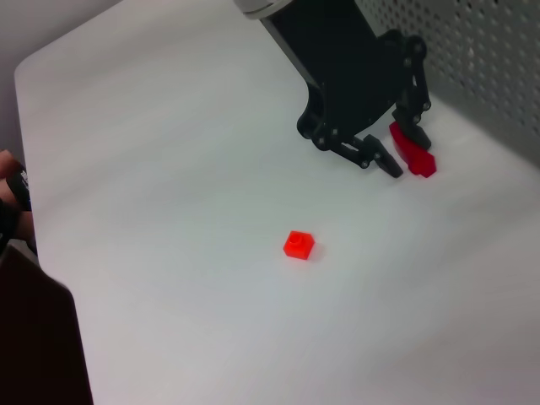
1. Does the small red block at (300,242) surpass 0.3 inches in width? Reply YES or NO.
YES
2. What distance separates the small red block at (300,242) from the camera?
The z-distance from the camera to the small red block at (300,242) is 34.3 centimetres.
